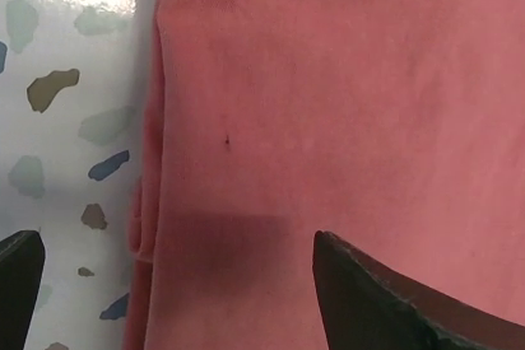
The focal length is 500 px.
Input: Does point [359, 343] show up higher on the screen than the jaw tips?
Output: no
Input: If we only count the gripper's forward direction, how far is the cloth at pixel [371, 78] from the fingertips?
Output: 5.7cm
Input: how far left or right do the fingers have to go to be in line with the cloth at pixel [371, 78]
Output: 6.8cm right
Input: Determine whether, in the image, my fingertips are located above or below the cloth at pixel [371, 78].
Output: below
